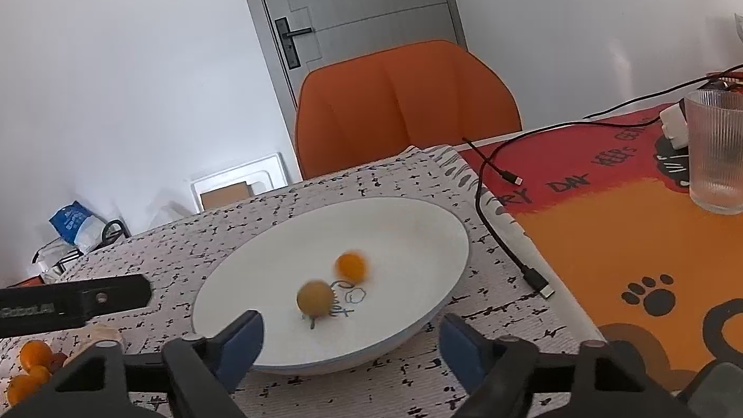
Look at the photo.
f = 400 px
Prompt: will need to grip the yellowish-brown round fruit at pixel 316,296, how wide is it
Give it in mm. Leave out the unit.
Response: 26

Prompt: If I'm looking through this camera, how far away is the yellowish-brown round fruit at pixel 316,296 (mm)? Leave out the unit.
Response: 280

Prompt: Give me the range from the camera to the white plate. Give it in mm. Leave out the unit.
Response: 307

